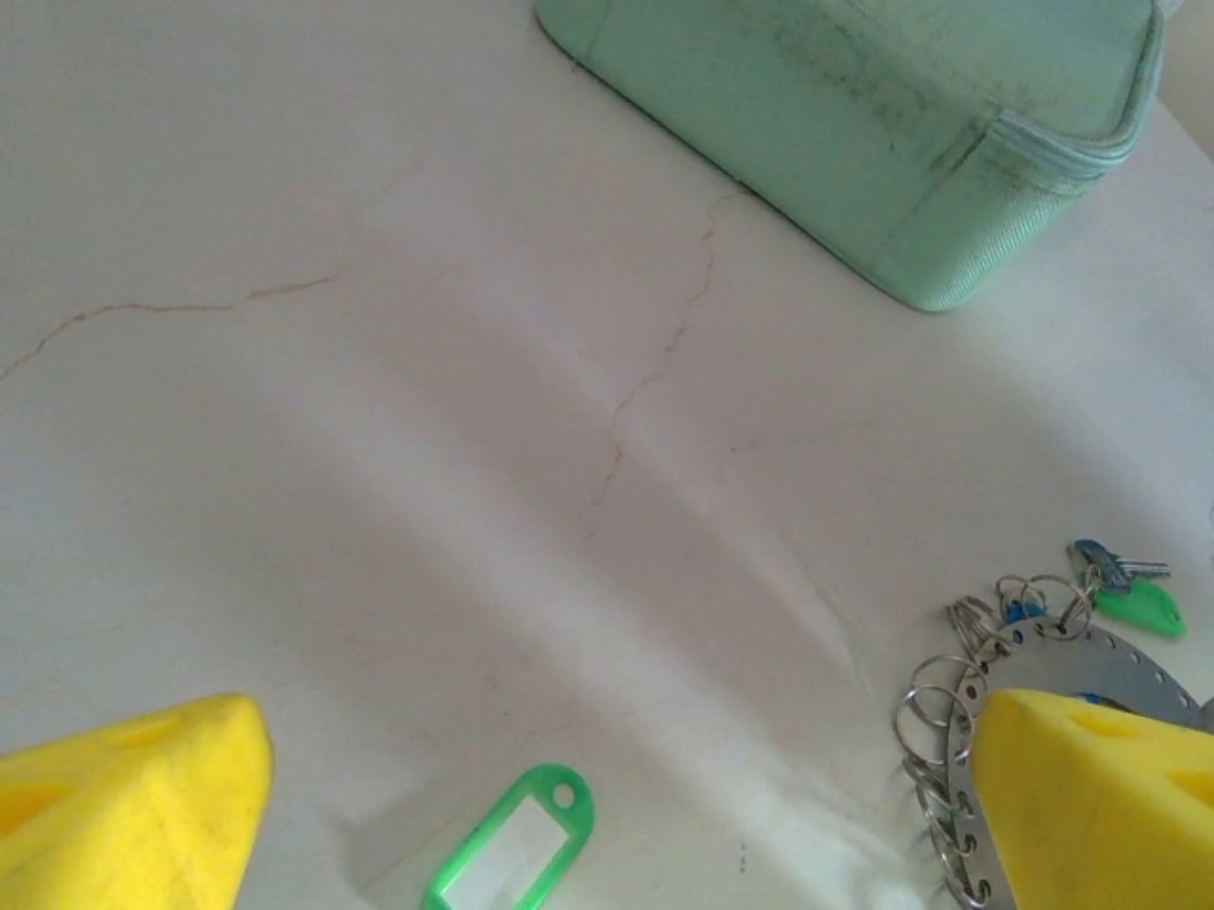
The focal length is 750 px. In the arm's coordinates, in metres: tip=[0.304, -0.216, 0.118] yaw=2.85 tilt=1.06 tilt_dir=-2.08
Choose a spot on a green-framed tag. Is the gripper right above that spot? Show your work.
Green-framed tag: at (513, 865)
Spot straight below the gripper: (464, 823)
Error right in the image ≈ 0.012 m
Error up in the image ≈ -0.009 m
Image right, in the arm's axes = (cos(yaw), sin(yaw)) = (cos(2.85), sin(2.85)) = (-0.958, 0.287)
Image up, in the arm's axes = (-sin(yaw), cos(yaw)) = (-0.287, -0.958)
Move = error right × image right + error up × image up = 0.012 × (-0.958, 0.287) + (-0.009) × (-0.287, -0.958) = (-0.009, 0.012) m
Target = tip + move = (0.304, -0.216) + (-0.009, 0.012) = (0.295, -0.204) m
Distance to move = √((-0.009)² + 0.012²) = 0.015 m
Lined up (within 0.02 m)? 0.015 < 0.02, so yes
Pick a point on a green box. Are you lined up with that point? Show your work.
Green box: at (875, 133)
Spot straight below the gripper: (464, 823)
Error right in the image ≈ 0.123 m
Error up in the image ≈ 0.238 m
Image right, in the arm's axes = (cos(yaw), sin(yaw)) = (cos(2.85), sin(2.85)) = (-0.958, 0.287)
Image up, in the arm's axes = (-sin(yaw), cos(yaw)) = (-0.287, -0.958)
Move = error right × image right + error up × image up = 0.123 × (-0.958, 0.287) + 0.238 × (-0.287, -0.958) = (-0.186, -0.193) m
Target = tip + move = (0.304, -0.216) + (-0.186, -0.193) = (0.118, -0.409) m
Distance to move = √((-0.186)² + (-0.193)²) = 0.268 m
Lined up (within 0.02 m)? 0.268 ≥ 0.02, so no
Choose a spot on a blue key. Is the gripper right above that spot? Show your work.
Blue key: at (1110, 564)
Spot straight below the gripper: (464, 823)
Error right in the image ≈ 0.242 m
Error up in the image ≈ 0.099 m
Image right, in the arm's axes = (cos(yaw), sin(yaw)) = (cos(2.85), sin(2.85)) = (-0.958, 0.287)
Image up, in the arm's axes = (-sin(yaw), cos(yaw)) = (-0.287, -0.958)
Move = error right × image right + error up × image up = 0.242 × (-0.958, 0.287) + 0.099 × (-0.287, -0.958) = (-0.260, -0.025) m
Target = tip + move = (0.304, -0.216) + (-0.260, -0.025) = (0.044, -0.241) m
Distance to move = √((-0.260)² + (-0.025)²) = 0.261 m
Lined up (within 0.02 m)? 0.261 ≥ 0.02, so no
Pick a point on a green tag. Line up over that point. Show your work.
Green tag: at (1142, 605)
Spot straight below the gripper: (464, 823)
Error right in the image ≈ 0.252 m
Error up in the image ≈ 0.084 m
Image right, in the arm's axes = (cos(yaw), sin(yaw)) = (cos(2.85), sin(2.85)) = (-0.958, 0.287)
Image up, in the arm's axes = (-sin(yaw), cos(yaw)) = (-0.287, -0.958)
Move = error right × image right + error up × image up = 0.252 × (-0.958, 0.287) + 0.084 × (-0.287, -0.958) = (-0.266, -0.008) m
Target = tip + move = (0.304, -0.216) + (-0.266, -0.008) = (0.038, -0.224) m
Distance to move = √((-0.266)² + (-0.008)²) = 0.266 m
Lined up before the move (within 0.02 m)? 0.266 ≥ 0.02, so no
